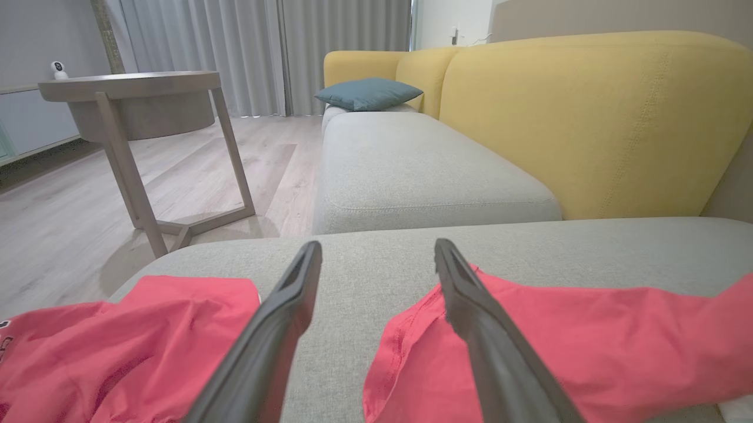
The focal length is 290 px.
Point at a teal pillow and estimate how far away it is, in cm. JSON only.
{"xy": [369, 94], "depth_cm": 157.3}
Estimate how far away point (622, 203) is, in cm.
59.3
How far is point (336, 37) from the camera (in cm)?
319.1
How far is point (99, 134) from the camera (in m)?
0.714
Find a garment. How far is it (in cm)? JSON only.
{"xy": [106, 362], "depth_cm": 19.0}
